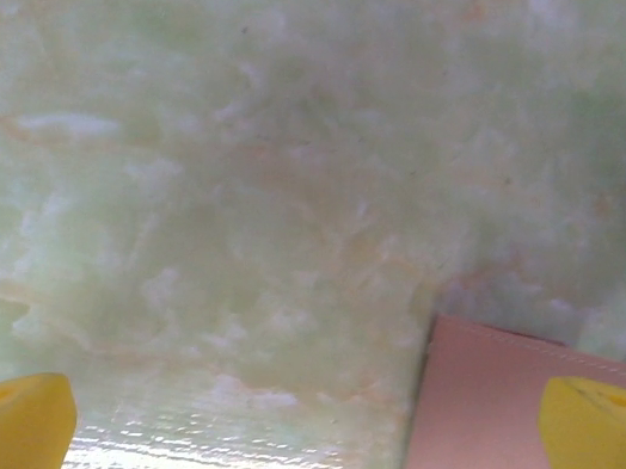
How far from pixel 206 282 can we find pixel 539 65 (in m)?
0.188

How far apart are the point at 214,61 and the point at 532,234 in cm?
16.9

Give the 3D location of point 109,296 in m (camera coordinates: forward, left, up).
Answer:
(0.159, 0.070, -0.021)

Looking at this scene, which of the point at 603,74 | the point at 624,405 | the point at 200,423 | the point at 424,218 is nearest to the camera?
the point at 624,405

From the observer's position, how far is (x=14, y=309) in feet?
0.486

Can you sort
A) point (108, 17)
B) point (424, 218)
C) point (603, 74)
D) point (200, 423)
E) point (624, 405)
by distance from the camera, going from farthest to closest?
1. point (603, 74)
2. point (424, 218)
3. point (200, 423)
4. point (108, 17)
5. point (624, 405)

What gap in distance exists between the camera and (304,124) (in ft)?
0.599

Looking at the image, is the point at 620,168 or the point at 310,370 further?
the point at 620,168

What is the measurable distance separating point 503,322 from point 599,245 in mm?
74

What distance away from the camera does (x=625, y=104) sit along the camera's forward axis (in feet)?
0.826

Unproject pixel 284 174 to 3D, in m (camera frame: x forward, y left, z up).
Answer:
(0.181, 0.011, 0.023)

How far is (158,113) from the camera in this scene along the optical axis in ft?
0.530

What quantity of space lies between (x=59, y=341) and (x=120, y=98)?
0.277 feet

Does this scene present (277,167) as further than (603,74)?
No

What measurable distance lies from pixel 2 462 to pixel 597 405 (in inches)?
3.78

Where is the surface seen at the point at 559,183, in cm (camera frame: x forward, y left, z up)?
(23.6, -12.3, 2.6)

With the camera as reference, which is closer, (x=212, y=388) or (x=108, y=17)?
(x=108, y=17)

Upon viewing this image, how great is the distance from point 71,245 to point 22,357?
0.039 metres

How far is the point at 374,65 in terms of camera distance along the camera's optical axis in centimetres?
19.3

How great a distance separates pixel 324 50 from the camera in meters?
0.184

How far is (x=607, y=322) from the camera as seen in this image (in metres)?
0.256

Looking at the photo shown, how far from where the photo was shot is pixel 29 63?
0.477 ft

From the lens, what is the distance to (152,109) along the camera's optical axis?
0.161m
